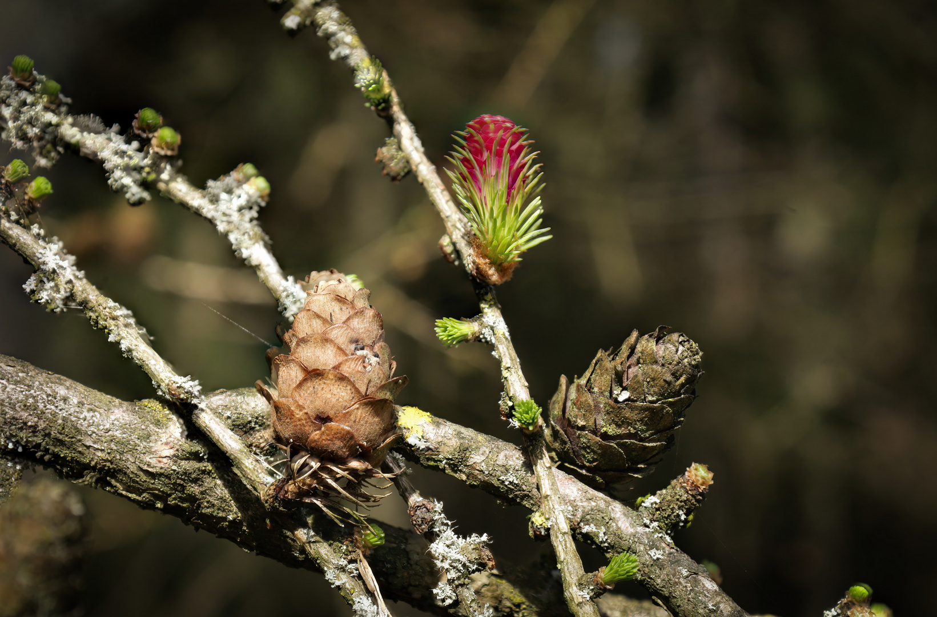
The 3D distance between the brown branch stub near 678,499 and the red young cone near 498,194 comes to 5.5 centimetres.
Looking through the camera, the red young cone near 498,194 is about 8.9 centimetres away.
The longest visible dimension of the brown branch stub near 678,499 is 1.3 centimetres.
